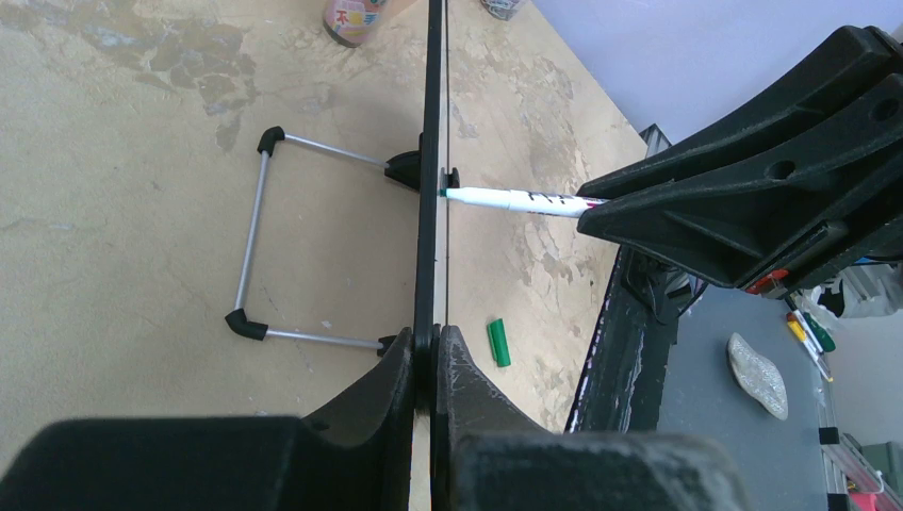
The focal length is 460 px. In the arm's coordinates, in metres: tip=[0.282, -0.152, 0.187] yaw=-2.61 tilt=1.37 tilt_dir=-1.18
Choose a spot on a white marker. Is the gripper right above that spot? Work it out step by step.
White marker: at (556, 204)
Spot straight below the gripper: (279, 413)
Error right in the picture ≈ 0.063 m
Error up in the picture ≈ 0.076 m
Picture right, in the arm's axes = (cos(yaw), sin(yaw)) = (cos(-2.61), sin(-2.61)) = (-0.862, -0.507)
Picture up, in the arm's axes = (-sin(yaw), cos(yaw)) = (0.507, -0.862)
Move = error right × picture right + error up × picture up = 0.063 × (-0.862, -0.507) + 0.076 × (0.507, -0.862) = (-0.016, -0.097) m
Goal = tip + move = (0.282, -0.152) + (-0.016, -0.097) = (0.266, -0.249) m
Length of the move = √((-0.016)² + (-0.097)²) = 0.098 m
Lined up (within 0.02 m)? 0.098 ≥ 0.02, so no
